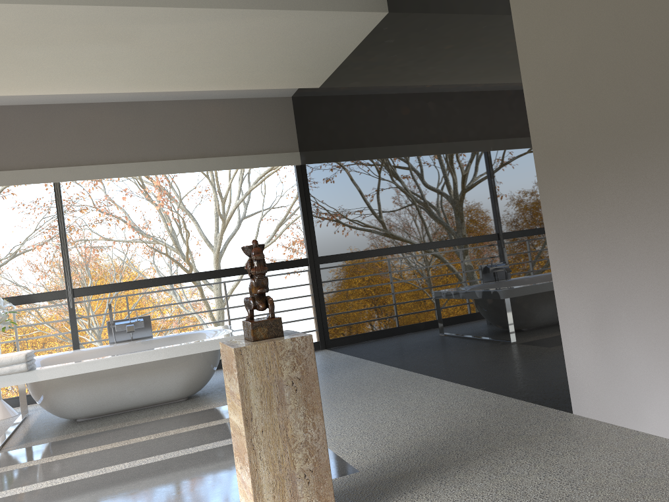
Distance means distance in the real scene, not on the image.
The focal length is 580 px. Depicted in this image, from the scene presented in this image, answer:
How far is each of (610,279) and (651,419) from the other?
0.64 m

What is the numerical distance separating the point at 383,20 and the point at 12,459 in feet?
13.2

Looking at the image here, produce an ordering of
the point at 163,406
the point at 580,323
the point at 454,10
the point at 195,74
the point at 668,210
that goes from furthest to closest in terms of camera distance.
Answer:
the point at 195,74 > the point at 163,406 > the point at 454,10 > the point at 580,323 > the point at 668,210

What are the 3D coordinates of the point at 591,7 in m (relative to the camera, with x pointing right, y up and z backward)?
(1.16, 1.10, -2.62)

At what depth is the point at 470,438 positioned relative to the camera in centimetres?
290

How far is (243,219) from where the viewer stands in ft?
68.6

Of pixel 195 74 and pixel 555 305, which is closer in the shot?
pixel 555 305

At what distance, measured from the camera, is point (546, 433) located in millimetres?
2808

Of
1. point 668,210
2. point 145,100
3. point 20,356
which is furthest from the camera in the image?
point 145,100

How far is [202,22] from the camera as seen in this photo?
13.6 feet

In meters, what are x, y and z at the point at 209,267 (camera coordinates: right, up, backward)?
(-1.74, -0.23, -8.17)

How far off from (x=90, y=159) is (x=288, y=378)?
487 cm

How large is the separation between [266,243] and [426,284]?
16346 mm

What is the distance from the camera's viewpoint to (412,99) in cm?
422

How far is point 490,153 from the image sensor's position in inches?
135

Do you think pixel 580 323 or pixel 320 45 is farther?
pixel 320 45

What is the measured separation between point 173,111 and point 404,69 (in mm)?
3134

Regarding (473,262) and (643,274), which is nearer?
(643,274)

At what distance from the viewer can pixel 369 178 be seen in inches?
201

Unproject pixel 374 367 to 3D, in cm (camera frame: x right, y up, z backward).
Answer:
(36, -103, -518)

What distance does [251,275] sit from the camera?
2.22 metres

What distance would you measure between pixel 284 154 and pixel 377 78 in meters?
2.29

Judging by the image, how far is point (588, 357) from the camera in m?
2.91
